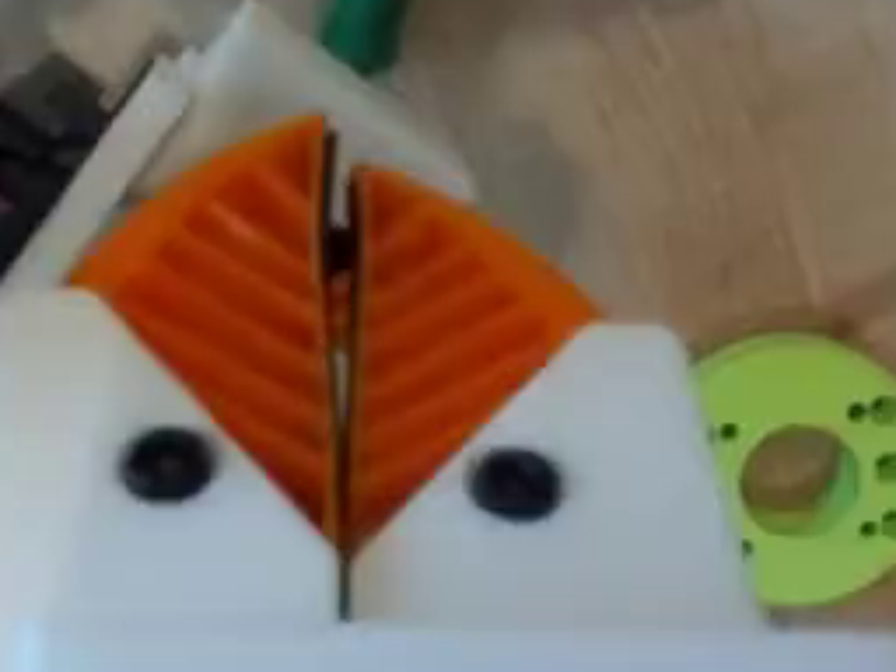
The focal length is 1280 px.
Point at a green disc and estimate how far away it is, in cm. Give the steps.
Pixel: (796, 390)
Opposite edges: (788, 334), (864, 585)
Size in pixels = √((864 − 788)² + (585 − 334)²) = 262 px
Physical size ≈ 8.7 cm
Distance from the camera = focal length × physical size / size in pixels = 1280 × 8.7 / 262 = 42.5 cm
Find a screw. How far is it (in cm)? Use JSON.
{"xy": [498, 484], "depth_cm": 13.7}
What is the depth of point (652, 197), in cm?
41.1
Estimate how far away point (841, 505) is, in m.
0.411
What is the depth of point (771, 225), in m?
0.411
